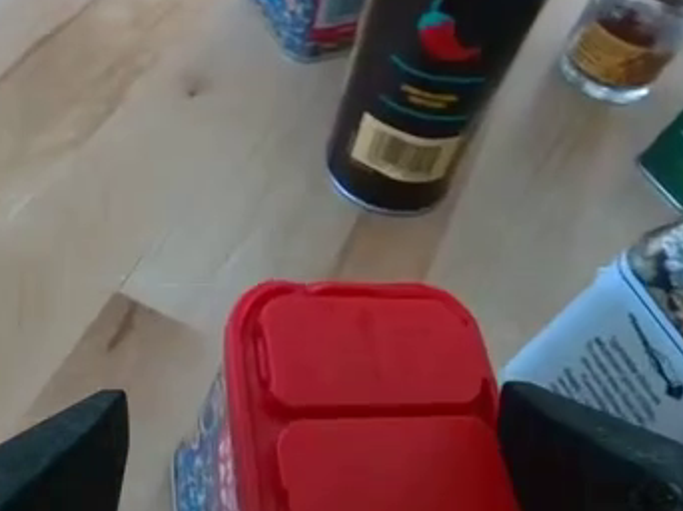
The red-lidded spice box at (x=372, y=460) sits 1.8 cm from the gripper's fingertips.
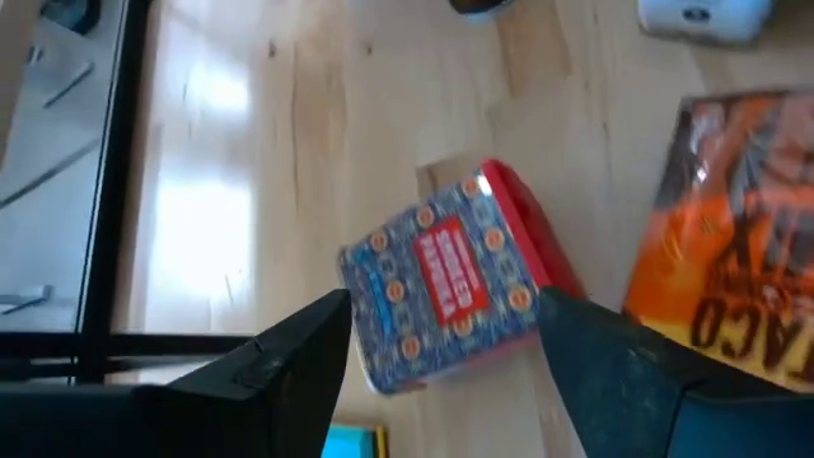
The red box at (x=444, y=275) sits 3.9 cm from the gripper's fingertips.
